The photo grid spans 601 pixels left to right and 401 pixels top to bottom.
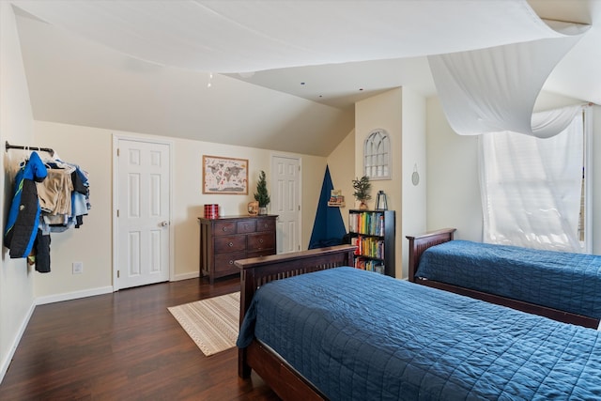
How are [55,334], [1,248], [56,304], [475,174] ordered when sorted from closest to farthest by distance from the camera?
1. [1,248]
2. [55,334]
3. [56,304]
4. [475,174]

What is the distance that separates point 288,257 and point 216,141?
123 inches

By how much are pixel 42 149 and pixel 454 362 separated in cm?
341

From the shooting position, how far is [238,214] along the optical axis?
488 centimetres

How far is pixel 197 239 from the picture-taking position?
4.46 metres

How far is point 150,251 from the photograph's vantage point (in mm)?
4016

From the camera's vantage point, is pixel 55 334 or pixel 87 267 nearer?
pixel 55 334

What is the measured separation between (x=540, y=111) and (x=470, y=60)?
8.41 feet

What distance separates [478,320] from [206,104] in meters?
3.90

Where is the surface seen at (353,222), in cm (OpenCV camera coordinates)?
(80, 33, 420)

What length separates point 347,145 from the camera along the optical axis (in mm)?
5664

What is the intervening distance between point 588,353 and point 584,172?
297cm

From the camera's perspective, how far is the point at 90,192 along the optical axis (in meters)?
3.57

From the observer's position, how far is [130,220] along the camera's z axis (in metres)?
3.86

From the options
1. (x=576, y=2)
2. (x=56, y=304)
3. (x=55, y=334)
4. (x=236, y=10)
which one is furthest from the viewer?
(x=56, y=304)

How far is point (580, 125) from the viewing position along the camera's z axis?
3137 millimetres

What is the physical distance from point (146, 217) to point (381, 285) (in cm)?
349

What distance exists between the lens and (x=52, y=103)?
126 inches

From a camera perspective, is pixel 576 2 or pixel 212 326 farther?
pixel 212 326

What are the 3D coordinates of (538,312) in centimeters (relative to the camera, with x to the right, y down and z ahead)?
(214, 101, 250)

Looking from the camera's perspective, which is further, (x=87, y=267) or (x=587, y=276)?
(x=87, y=267)

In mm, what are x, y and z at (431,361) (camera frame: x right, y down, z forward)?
(487, 597, 1034)

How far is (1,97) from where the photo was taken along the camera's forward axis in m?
2.02
